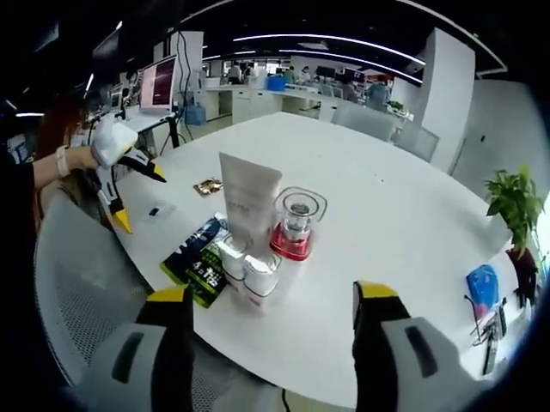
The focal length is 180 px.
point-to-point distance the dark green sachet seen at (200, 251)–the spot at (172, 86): 581 mm
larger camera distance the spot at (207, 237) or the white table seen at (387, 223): the white table seen at (387, 223)
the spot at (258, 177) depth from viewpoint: 136 mm
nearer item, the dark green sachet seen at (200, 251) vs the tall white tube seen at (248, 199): the tall white tube
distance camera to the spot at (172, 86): 462 mm
